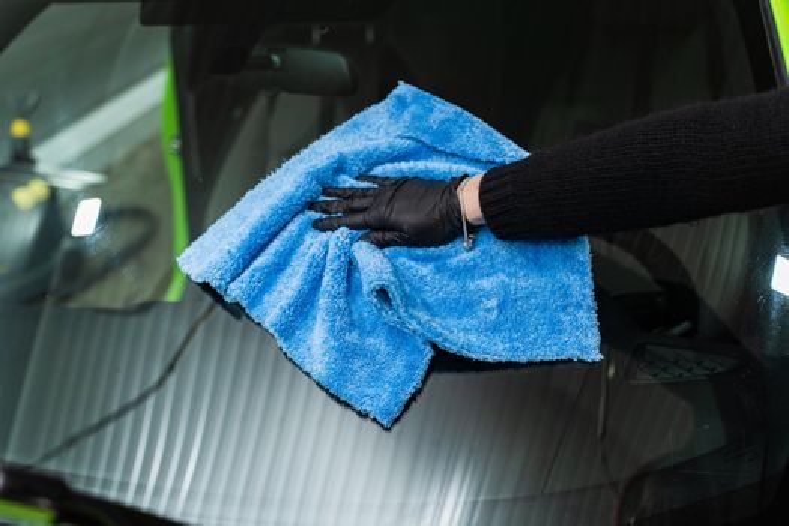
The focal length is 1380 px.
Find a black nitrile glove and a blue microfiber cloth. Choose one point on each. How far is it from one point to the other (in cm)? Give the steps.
Black nitrile glove: at (396, 211), depth ≈ 155.9 cm
Blue microfiber cloth: at (396, 284), depth ≈ 148.2 cm
Offset across the image ≈ 8.2 cm
Depth offset = 155.9 - 148.2 = 7.7 cm
Total distance = √(offset across the image² + depth offset²) = √(8.2² + 7.7²) = 11.2 cm
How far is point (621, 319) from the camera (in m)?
1.544
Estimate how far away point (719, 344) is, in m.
1.528
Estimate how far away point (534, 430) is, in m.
1.460
